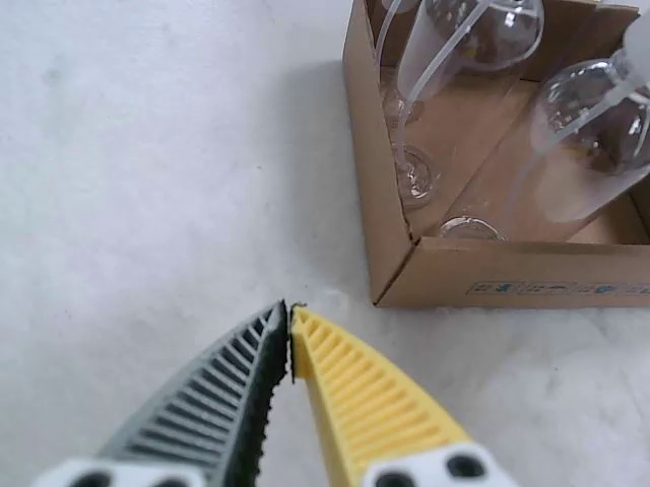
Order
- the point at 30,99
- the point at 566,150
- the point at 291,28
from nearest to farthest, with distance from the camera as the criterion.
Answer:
the point at 566,150 < the point at 30,99 < the point at 291,28

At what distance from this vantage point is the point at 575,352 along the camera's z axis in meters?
0.190

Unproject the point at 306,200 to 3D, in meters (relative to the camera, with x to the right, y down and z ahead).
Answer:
(-0.009, -0.021, 0.217)

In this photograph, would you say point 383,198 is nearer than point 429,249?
No

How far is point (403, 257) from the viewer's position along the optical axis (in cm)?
15.6

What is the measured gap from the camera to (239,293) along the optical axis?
0.606 feet

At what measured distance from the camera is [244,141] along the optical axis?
0.760 ft

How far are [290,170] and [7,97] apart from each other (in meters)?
0.143

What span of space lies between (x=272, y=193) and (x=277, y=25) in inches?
5.38

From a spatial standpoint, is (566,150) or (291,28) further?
(291,28)

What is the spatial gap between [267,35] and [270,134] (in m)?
0.087

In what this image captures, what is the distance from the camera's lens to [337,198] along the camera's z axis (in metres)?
0.221

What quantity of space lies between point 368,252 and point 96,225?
115 millimetres

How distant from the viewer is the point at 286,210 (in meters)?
0.212

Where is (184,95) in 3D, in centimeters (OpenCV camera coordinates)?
(-7.5, -7.9, 24.3)

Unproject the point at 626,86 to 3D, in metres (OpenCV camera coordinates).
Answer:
(0.080, -0.042, 0.122)

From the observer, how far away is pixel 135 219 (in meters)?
0.197

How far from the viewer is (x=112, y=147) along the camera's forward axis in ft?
0.710

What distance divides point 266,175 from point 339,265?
60 millimetres

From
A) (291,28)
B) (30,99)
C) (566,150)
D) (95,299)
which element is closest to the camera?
(566,150)

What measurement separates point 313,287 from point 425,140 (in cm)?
11.3

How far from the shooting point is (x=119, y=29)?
0.264 m

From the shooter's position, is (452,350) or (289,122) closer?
(452,350)
